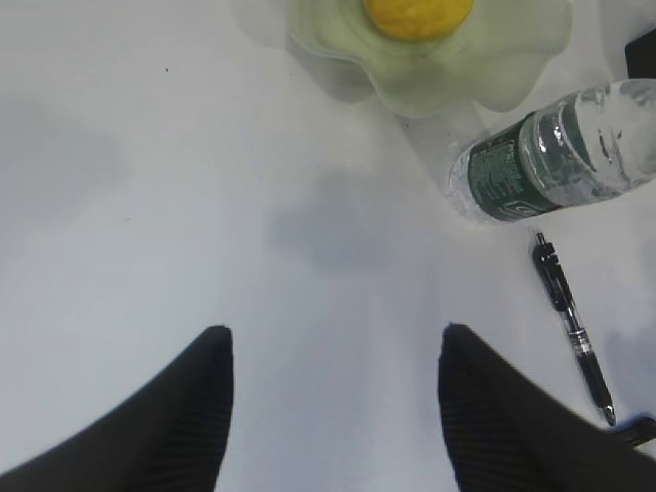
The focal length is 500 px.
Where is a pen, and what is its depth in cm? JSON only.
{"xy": [545, 258], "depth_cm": 36.7}
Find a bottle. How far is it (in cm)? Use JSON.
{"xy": [584, 151], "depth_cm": 25.4}
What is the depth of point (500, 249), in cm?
36.5
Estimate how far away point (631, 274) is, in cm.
39.8
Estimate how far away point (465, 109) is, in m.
0.374
